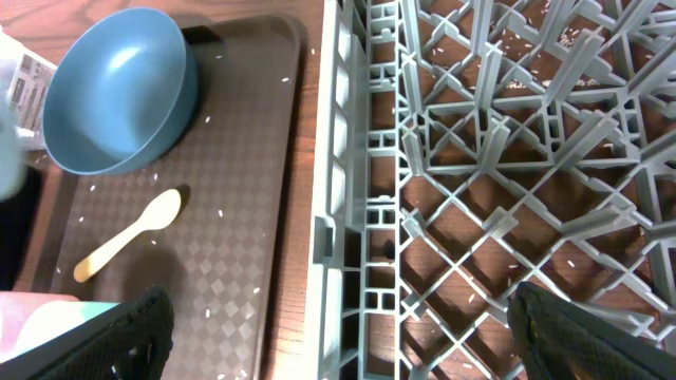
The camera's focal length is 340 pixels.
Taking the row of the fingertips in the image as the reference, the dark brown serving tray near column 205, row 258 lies above it.
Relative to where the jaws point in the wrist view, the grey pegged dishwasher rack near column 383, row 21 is 8.1 centimetres up.
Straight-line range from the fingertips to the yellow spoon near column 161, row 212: 32.5 centimetres.
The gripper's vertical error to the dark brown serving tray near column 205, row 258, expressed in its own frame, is 13.3 centimetres down.
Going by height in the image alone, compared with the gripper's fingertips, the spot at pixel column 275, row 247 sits higher.
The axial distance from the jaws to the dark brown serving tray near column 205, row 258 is 20.8 centimetres.
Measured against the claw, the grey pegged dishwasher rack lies right.
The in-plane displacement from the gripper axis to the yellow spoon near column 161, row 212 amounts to 18.6 centimetres left and 10.3 centimetres down.
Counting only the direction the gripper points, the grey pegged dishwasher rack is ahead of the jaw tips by 29.4 centimetres.
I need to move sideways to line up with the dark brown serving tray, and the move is 13.0 centimetres left.
